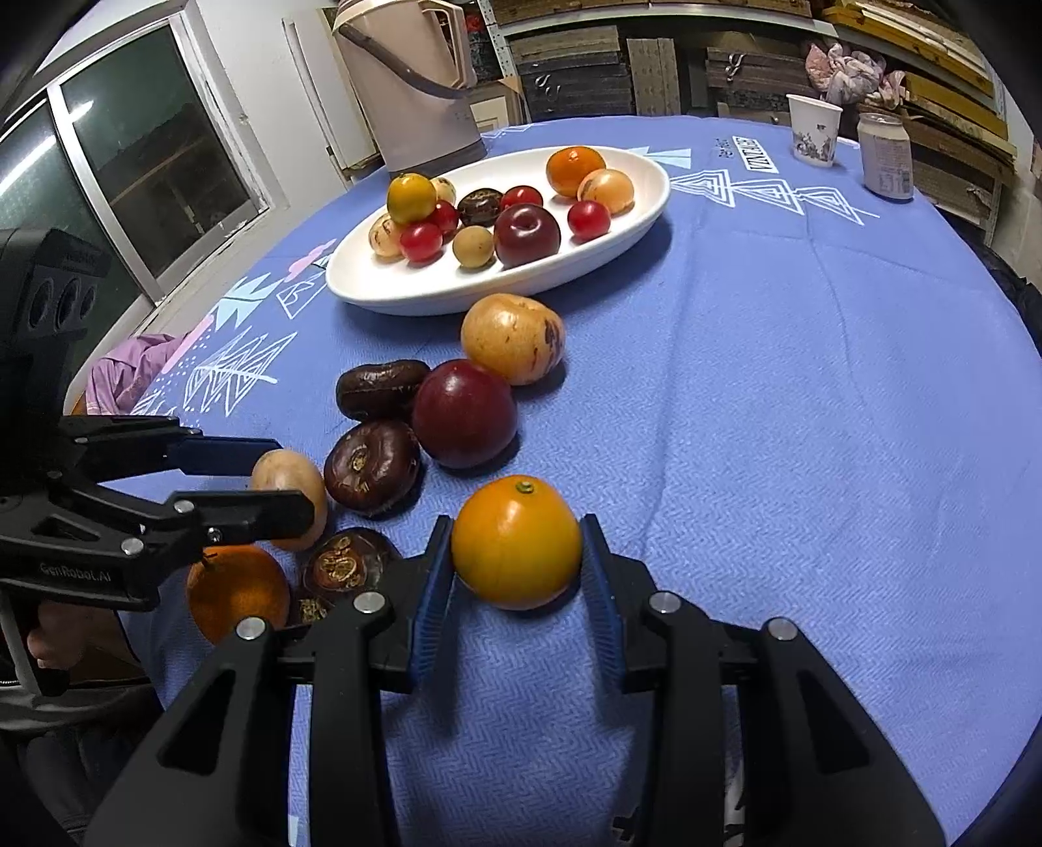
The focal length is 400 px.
**Question:** Is the orange at pixel (515, 533) too wide for a 3 inches grip? Yes or no?
**Answer:** No.

**Question:** Which horizontal direction does the white plate at pixel (577, 260) take toward the yellow fruit at pixel (410, 195) in this image, right or left?
**Answer:** left

**Question:** Toward the white plate at pixel (577, 260), does the orange at pixel (515, 533) need to move up or down in the image?
**Answer:** up

**Question:** In comparison to the orange at pixel (515, 533), how is the white plate at pixel (577, 260) placed relative to the camera: farther or closer?
**Answer:** farther

**Question:** Is the yellow fruit at pixel (410, 195) at a larger or smaller distance from the camera than the orange at pixel (515, 533)? Say farther or closer.
**Answer:** farther

**Question:** Vertically in the frame, which direction is the yellow fruit at pixel (410, 195) from the orange at pixel (515, 533): down or up?
**Answer:** up

